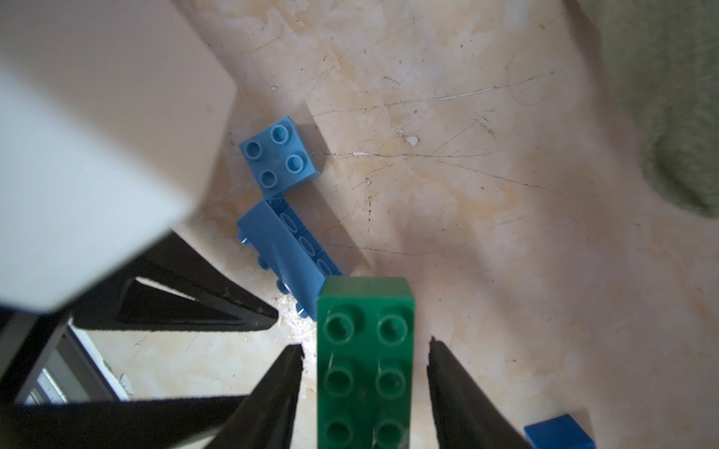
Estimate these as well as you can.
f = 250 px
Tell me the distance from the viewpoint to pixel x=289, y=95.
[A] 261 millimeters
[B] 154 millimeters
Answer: [B] 154 millimeters
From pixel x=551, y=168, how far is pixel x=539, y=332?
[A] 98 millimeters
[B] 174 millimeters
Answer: [A] 98 millimeters
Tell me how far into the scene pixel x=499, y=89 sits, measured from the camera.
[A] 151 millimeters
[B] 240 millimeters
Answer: [A] 151 millimeters
